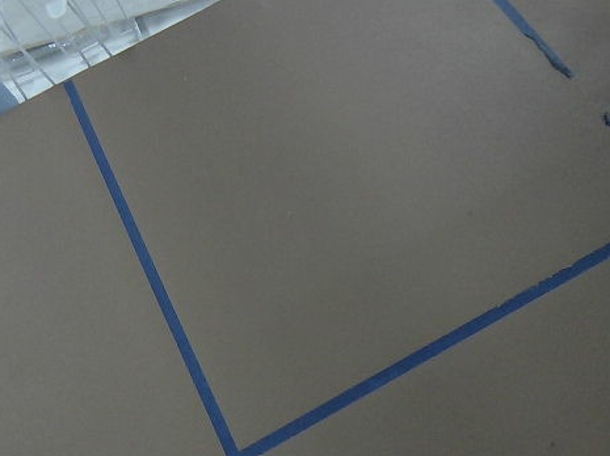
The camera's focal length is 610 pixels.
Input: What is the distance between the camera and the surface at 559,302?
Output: 458 mm from the camera.
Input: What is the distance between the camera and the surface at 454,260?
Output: 476 mm from the camera.
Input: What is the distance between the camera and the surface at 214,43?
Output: 577 mm from the camera.
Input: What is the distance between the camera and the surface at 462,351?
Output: 453 mm from the camera.
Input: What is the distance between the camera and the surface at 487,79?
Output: 531 mm from the camera.
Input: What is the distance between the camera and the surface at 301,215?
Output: 505 mm from the camera.
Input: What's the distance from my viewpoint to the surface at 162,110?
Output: I'd say 554 mm.
